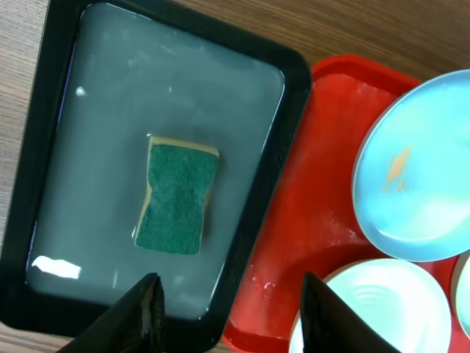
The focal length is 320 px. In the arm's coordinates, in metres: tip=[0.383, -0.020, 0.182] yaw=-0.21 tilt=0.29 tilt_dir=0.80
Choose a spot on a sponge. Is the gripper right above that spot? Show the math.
Sponge: pixel (183, 162)
Going straight down, the gripper lands at: (199, 176)
Gap right in the picture ~ -0.013 m
Gap up in the picture ~ 0.012 m
Picture right, in the arm's axes = (cos(yaw), sin(yaw)) = (cos(-0.21), sin(-0.21)) = (0.978, -0.208)
Picture up, in the arm's axes = (-sin(yaw), cos(yaw)) = (0.208, 0.978)
Move = gap right * picture right + gap up * picture up = -0.013 * (0.978, -0.208) + 0.012 * (0.208, 0.978) = (-0.010, 0.014) m
Target = tip + move = (0.383, -0.020) + (-0.010, 0.014) = (0.373, -0.006) m
Length of the move = sqrt((-0.010)**2 + 0.014**2) = 0.017 m
Lined up (within 0.02 m)? 0.017 < 0.02, so yes
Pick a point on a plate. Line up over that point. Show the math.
Plate: pixel (452, 146)
Going straight down, the gripper lands at: (199, 176)
Gap right in the picture ~ 0.245 m
Gap up in the picture ~ 0.020 m
Picture right, in the arm's axes = (cos(yaw), sin(yaw)) = (cos(-0.21), sin(-0.21)) = (0.978, -0.208)
Picture up, in the arm's axes = (-sin(yaw), cos(yaw)) = (0.208, 0.978)
Move = gap right * picture right + gap up * picture up = 0.245 * (0.978, -0.208) + 0.020 * (0.208, 0.978) = (0.244, -0.031) m
Target = tip + move = (0.383, -0.020) + (0.244, -0.031) = (0.627, -0.051) m
Length of the move = sqrt(0.244**2 + (-0.031)**2) = 0.246 m
Lined up before the move (within 0.02 m)? 0.246 >= 0.02, so no
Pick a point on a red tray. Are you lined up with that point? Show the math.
Red tray: pixel (311, 240)
Going straight down, the gripper lands at: (199, 176)
Gap right in the picture ~ 0.111 m
Gap up in the picture ~ -0.075 m
Picture right, in the arm's axes = (cos(yaw), sin(yaw)) = (cos(-0.21), sin(-0.21)) = (0.978, -0.208)
Picture up, in the arm's axes = (-sin(yaw), cos(yaw)) = (0.208, 0.978)
Move = gap right * picture right + gap up * picture up = 0.111 * (0.978, -0.208) + (-0.075) * (0.208, 0.978) = (0.093, -0.096) m
Target = tip + move = (0.383, -0.020) + (0.093, -0.096) = (0.476, -0.116) m
Length of the move = sqrt(0.093**2 + (-0.096)**2) = 0.134 m
Lined up (within 0.02 m)? 0.134 >= 0.02, so no
